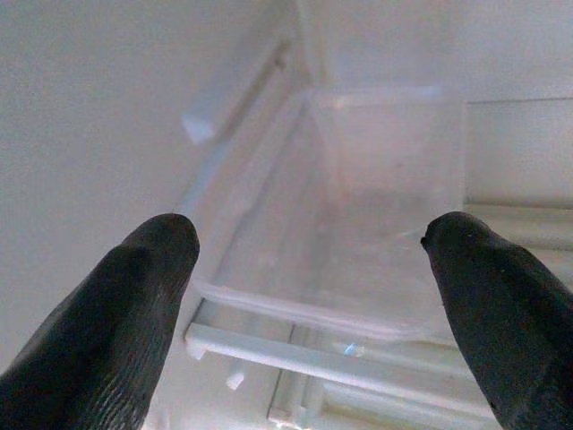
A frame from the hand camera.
When the spot at pixel (x=341, y=88) and the spot at pixel (x=459, y=53) are compared by distance to the camera, the closer is the spot at pixel (x=459, y=53).
The spot at pixel (x=64, y=69) sits 4.6 inches from the camera.
The estimated distance from the spot at pixel (x=341, y=88) to the spot at pixel (x=199, y=121) is 6.0 inches.
In the real scene, the spot at pixel (x=459, y=53) and the spot at pixel (x=178, y=230) are separated by 9.6 inches, point to point.
The spot at pixel (x=199, y=121) appears at a camera distance of 7.3 inches.
The real-world distance between the spot at pixel (x=200, y=176) and the spot at pixel (x=64, y=69) is approximately 3.2 inches.
The spot at pixel (x=562, y=117) is at a depth of 10.2 inches.
